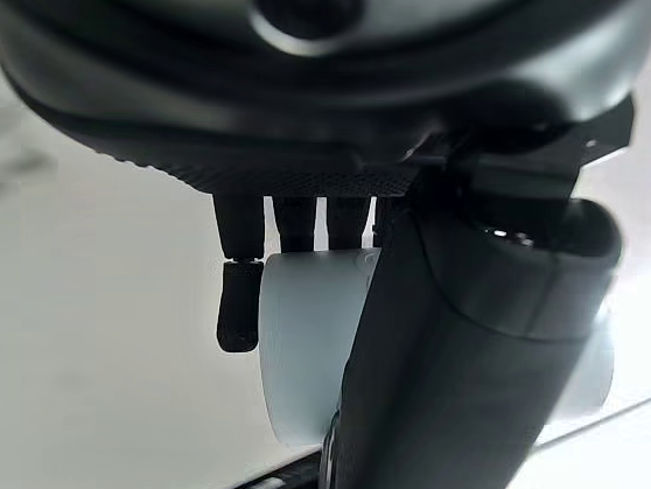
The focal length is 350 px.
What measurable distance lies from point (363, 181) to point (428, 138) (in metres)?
0.03

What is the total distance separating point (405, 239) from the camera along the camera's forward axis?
73mm

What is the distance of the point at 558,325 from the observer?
0.06 meters

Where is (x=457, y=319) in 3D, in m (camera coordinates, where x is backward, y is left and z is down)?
(-0.065, -0.025, 0.014)

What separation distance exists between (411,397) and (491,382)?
0.056ft

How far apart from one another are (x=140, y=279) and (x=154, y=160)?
28.5 cm

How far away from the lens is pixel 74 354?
34.0cm

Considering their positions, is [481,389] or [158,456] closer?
[481,389]

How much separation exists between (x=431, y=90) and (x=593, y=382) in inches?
5.26

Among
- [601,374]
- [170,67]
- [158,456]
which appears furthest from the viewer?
[158,456]

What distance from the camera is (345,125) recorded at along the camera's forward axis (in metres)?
0.06

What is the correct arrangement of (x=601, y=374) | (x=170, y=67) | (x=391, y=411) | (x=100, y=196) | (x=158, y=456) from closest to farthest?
(x=170, y=67) < (x=391, y=411) < (x=601, y=374) < (x=100, y=196) < (x=158, y=456)

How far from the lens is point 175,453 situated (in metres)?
0.43

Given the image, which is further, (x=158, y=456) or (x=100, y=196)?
(x=158, y=456)

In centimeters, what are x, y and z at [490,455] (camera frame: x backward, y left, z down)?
(-7.6, -3.6, 4.7)

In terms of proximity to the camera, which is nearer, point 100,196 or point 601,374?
point 601,374

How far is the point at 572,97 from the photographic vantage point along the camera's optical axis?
5.2cm

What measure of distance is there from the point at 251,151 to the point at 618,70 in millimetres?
58

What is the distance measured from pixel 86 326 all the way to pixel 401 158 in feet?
1.19

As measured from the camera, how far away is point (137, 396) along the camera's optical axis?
0.38 m

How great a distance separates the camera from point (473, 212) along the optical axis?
61 mm

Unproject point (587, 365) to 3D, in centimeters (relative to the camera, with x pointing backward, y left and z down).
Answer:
(-12.4, -9.5, 4.4)

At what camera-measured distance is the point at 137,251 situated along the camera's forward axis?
30.4 centimetres
